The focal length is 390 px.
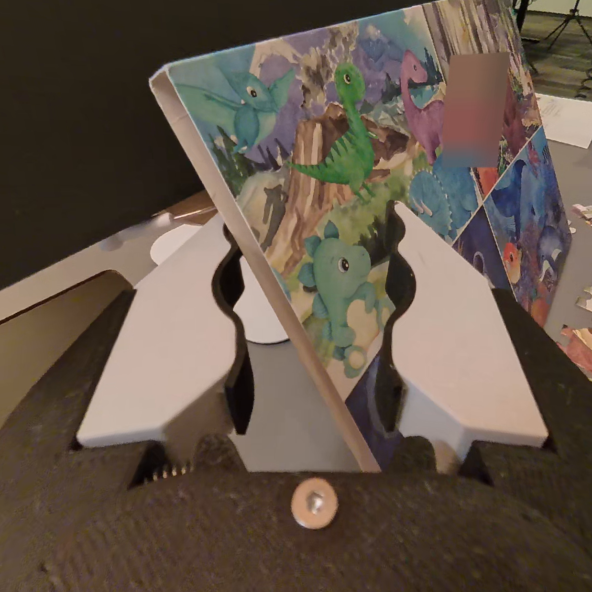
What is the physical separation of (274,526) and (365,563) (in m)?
0.012

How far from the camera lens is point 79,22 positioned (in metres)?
0.105

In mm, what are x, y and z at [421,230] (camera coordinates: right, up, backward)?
(37, 20, -110)

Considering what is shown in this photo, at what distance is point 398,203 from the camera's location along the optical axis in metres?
0.122

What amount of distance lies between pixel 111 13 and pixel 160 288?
0.088 meters

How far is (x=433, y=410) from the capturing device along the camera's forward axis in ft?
0.225

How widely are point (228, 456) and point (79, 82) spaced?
11.0cm

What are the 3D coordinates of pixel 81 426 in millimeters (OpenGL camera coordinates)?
(-35, -20, -69)

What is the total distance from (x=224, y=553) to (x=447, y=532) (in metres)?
0.027

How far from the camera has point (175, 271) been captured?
0.100 m

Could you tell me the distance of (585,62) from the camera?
3145mm

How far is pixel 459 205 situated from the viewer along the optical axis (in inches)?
7.63

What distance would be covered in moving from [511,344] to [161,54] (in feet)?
0.438

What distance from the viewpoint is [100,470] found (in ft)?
0.209

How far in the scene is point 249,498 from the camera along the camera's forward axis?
0.056 m

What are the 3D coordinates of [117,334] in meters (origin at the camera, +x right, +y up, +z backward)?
(-0.036, -0.007, -0.084)

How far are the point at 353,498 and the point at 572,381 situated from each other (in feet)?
0.154

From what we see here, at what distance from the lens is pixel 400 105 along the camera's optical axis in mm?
161
